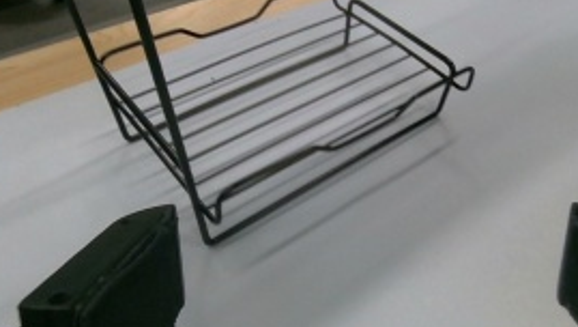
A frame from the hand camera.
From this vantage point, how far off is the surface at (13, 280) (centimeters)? around 25.3 cm
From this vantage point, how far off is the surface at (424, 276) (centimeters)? around 25.2 cm
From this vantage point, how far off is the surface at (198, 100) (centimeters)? around 35.6 cm
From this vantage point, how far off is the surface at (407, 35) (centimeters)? around 35.3 cm
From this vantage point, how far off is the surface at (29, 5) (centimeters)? around 164.1 cm
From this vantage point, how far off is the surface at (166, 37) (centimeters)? around 44.7 cm
